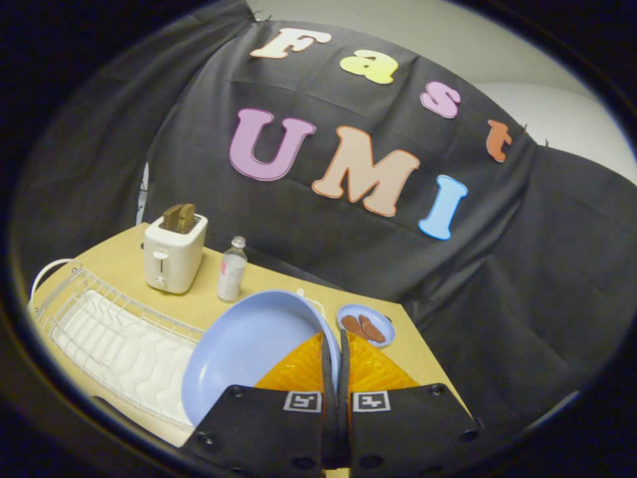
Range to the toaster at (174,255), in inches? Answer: It's about 16.1 in away.
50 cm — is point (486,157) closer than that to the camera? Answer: Nope
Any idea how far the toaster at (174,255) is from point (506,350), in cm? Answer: Approximately 122.9 cm.
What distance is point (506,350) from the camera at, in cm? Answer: Maybe 52.9 cm.
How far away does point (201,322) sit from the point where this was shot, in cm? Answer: Close to 41.5 cm.
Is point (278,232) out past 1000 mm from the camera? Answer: Nope
